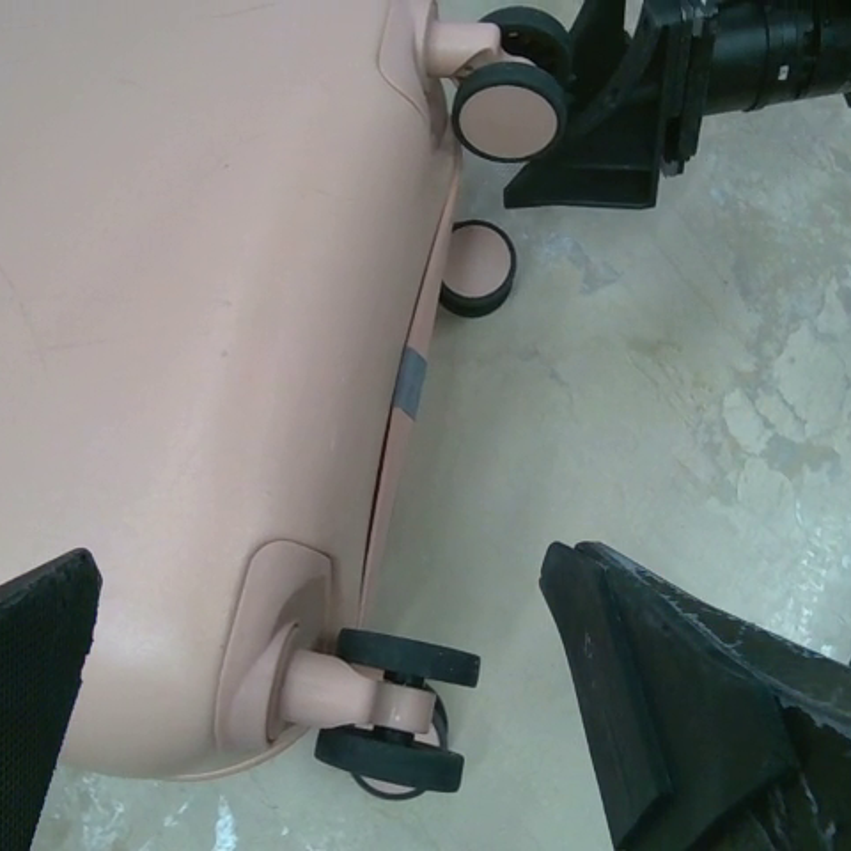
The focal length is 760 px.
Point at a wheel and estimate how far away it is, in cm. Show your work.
Position in the image: (509, 96)
Endpoints: (452, 111), (566, 111)
Apparent size = 566 - 452 = 114 px
Actual size ~ 5.3 cm
Distance = focal length * actual size / apparent size = 760 * 5.3 / 114 = 35.3 cm
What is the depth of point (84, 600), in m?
0.137
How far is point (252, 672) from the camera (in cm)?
25.4
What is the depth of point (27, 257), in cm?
30.1
